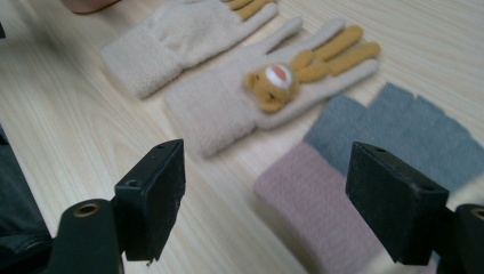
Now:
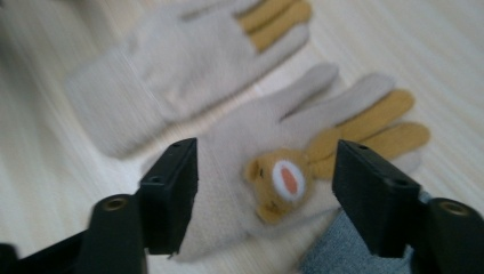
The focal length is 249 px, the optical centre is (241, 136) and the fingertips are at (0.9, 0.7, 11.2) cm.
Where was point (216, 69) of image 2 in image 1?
[213, 30]
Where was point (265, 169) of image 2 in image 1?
[260, 74]
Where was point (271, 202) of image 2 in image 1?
[268, 95]
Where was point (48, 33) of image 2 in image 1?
[82, 32]
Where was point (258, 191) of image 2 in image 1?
[258, 92]
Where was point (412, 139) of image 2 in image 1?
[369, 50]
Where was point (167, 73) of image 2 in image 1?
[178, 34]
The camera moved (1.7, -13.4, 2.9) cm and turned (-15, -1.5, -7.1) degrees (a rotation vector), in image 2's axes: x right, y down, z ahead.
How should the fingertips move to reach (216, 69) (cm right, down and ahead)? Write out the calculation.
Match in image 1: (213, 30)
Lens distortion: small
With the camera's turn undone = (213, 30) rotated by (15, 1.5, 7.1) degrees = (235, -61)
Parallax in y = -61 − 69 = -130 px
Pixels from centre = -61 − 136 = -197 px
Depth = (focal length × move down − pixels from centre × move ahead) / parallax = (249 × (-13.4) − (-197) × 2.9) / (-130) = (-3336.6 − (-571.3)) / (-130) = -2765.3 / (-130) = 21.3 cm
Right of the camera = (x − centre x) × depth / focal length = (216 − 241) × 21.3 / 249 = -2.1 cm
Down from the camera = (y − centre y) × depth / focal length = (69 − 136) × 21.3 / 249 = -5.7 cm
Offset = (right, down, depth) − fingertips = (-2.1, -5.7, 21.3) − (0.9, 0.7, 11.2) = (-3.0, -6.4, 10.1) cm
Is that point where the fingertips would close? no
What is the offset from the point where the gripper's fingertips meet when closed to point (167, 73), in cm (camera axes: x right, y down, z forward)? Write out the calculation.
Match in image 1: (178, 34)
Lens distortion: small
With the camera's turn undone = (178, 34) rotated by (15, 1.5, 7.1) degrees = (195, -61)
Parallax in y = -61 − 73 = -134 px
Pixels from centre = -61 − 136 = -197 px
Depth = (focal length × move down − pixels from centre × move ahead) / parallax = (249 × (-13.4) − (-197) × 2.9) / (-134) = (-3336.6 − (-571.3)) / (-134) = -2765.3 / (-134) = 20.6 cm
Right of the camera = (x − centre x) × depth / focal length = (167 − 241) × 20.6 / 249 = -6.1 cm
Down from the camera = (y − centre y) × depth / focal length = (73 − 136) × 20.6 / 249 = -5.2 cm
Offset = (right, down, depth) − fingertips = (-6.1, -5.2, 20.6) − (0.9, 0.7, 11.2) = (-7.0, -5.9, 9.4) cm
Is that point where the fingertips would close? no
